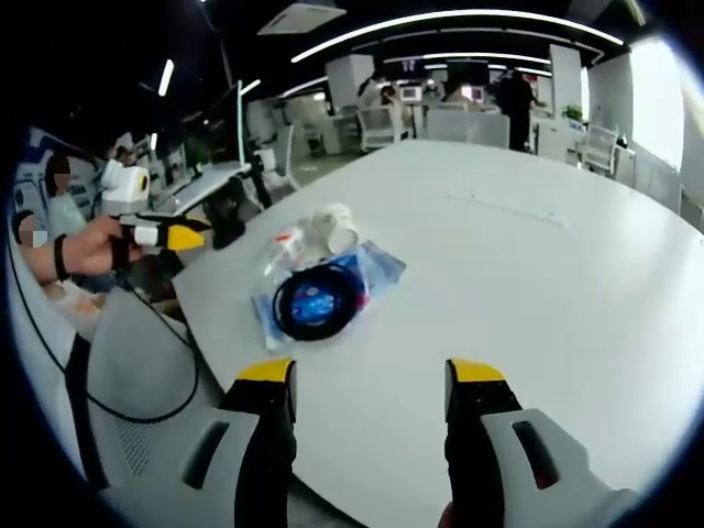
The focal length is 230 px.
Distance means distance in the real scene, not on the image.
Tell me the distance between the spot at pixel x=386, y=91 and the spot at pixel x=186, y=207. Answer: 2755 mm
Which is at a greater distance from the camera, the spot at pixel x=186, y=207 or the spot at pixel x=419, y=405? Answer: The spot at pixel x=186, y=207
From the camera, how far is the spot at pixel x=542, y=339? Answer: 205 mm
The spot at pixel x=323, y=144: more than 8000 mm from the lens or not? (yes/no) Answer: No
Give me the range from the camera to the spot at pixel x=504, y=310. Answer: 253 mm
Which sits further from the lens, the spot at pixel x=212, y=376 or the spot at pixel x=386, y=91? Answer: The spot at pixel x=386, y=91
